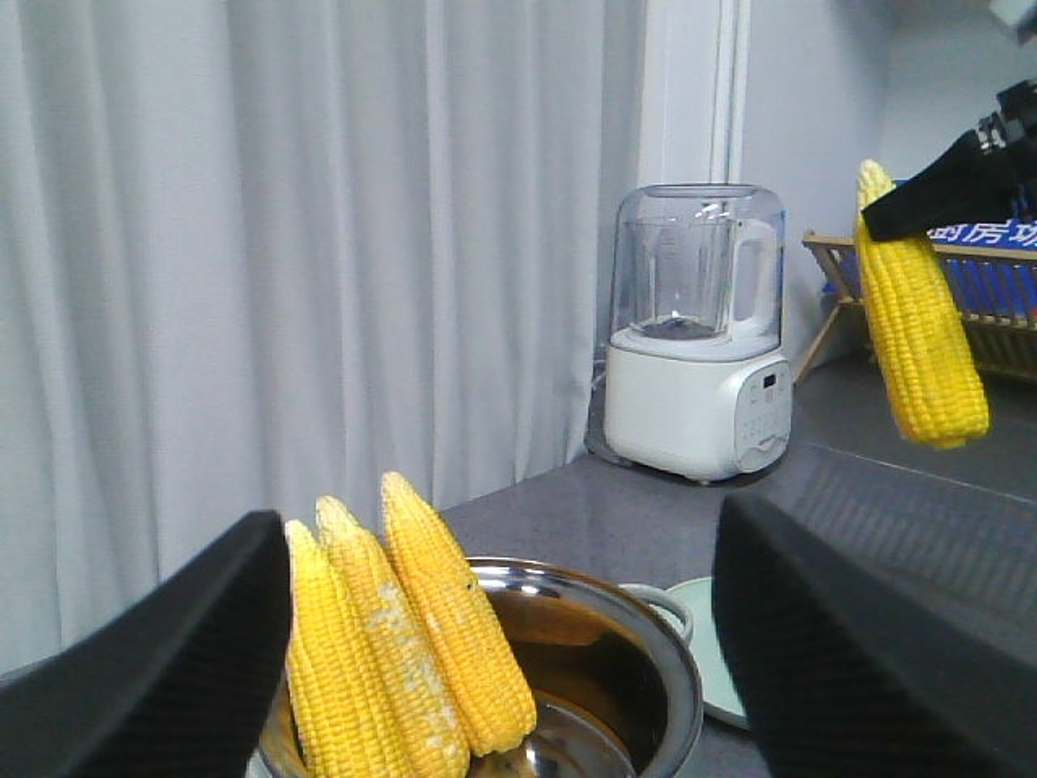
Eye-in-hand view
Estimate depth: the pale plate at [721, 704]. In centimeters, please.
60.2 centimeters
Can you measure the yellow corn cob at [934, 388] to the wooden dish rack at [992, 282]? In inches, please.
32.1 inches
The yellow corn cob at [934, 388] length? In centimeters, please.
13.4 centimeters
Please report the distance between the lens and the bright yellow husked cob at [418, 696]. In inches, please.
17.8 inches
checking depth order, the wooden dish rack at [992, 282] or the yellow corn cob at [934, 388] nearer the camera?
The yellow corn cob
